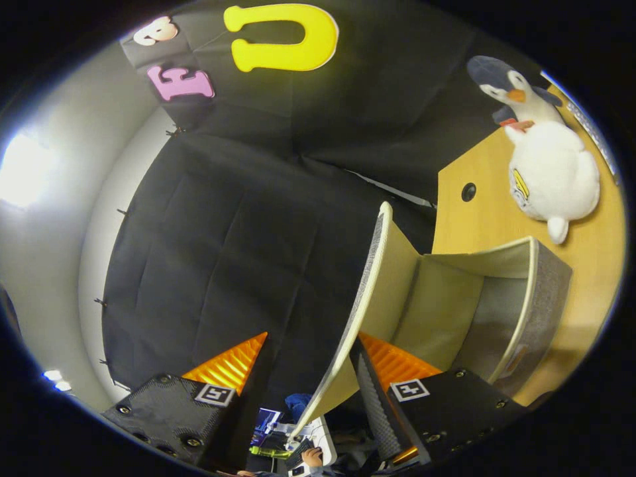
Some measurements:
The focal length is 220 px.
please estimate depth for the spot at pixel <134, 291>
Approx. 79 centimeters.
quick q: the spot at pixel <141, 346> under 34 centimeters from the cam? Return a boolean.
False
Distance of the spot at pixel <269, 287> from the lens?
Approx. 85 centimeters.
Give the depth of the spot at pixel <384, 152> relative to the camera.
Approx. 73 centimeters.
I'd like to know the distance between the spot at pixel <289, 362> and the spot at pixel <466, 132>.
Approx. 116 centimeters.
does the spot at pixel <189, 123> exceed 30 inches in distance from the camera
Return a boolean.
True
